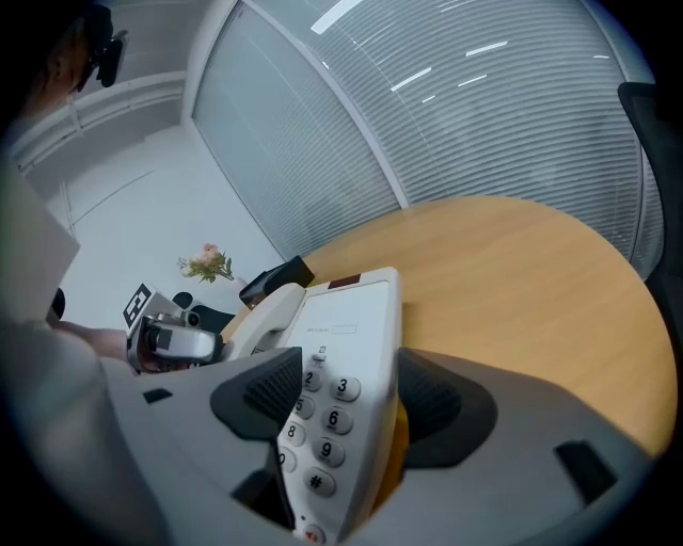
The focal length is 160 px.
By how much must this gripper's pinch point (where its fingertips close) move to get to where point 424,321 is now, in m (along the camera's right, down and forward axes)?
(0.093, 0.002, 0.051)

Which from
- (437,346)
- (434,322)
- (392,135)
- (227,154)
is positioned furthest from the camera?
(227,154)

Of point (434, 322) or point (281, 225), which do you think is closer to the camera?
point (434, 322)

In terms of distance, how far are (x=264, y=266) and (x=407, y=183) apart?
49.59 inches

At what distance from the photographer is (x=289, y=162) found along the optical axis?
2.454ft

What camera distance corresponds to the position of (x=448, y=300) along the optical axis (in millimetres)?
161

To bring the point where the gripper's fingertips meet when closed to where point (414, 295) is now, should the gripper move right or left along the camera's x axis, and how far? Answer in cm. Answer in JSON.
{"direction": "right", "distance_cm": 9.9}

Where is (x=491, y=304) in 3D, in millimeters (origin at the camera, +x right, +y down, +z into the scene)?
(145, 33, 123)

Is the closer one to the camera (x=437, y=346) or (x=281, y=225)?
(x=437, y=346)

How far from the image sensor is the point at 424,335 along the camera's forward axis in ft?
0.473

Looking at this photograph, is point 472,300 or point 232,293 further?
point 232,293

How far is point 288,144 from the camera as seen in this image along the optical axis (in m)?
0.680

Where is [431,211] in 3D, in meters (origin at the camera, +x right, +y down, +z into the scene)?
(0.256, -0.171, 0.418)

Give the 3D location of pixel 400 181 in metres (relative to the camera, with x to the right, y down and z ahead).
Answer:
(0.231, -0.356, 0.579)

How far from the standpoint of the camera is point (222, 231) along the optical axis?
1139 mm

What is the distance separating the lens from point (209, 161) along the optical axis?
3.186 feet

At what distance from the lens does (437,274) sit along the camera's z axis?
0.206m

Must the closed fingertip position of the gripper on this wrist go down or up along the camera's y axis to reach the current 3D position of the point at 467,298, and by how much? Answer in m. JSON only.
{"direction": "up", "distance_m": 0.023}

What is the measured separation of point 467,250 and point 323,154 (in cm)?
72.6

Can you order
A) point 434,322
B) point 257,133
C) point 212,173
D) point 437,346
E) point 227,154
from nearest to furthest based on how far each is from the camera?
point 437,346, point 434,322, point 257,133, point 227,154, point 212,173

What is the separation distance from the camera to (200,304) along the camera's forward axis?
3.240 feet

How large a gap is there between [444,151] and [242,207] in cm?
140.7

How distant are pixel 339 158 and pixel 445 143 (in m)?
0.431

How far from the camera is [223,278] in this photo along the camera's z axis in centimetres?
112.0

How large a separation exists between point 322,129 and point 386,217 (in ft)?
1.586

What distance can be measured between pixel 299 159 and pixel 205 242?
0.997 meters

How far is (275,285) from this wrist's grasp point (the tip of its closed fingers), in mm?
303
